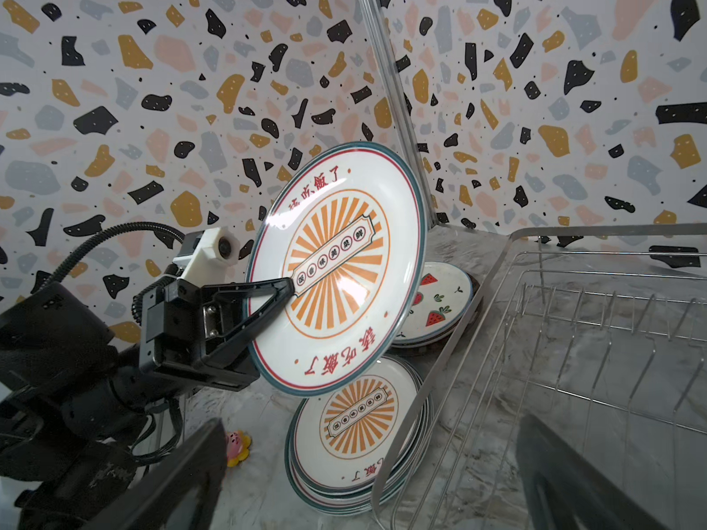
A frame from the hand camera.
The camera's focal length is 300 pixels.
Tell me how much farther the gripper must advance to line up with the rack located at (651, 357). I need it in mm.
190mm from the fingertips.
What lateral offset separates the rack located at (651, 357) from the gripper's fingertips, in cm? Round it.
Around 32cm right.
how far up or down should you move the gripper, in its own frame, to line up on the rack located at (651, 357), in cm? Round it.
Go 15cm down.
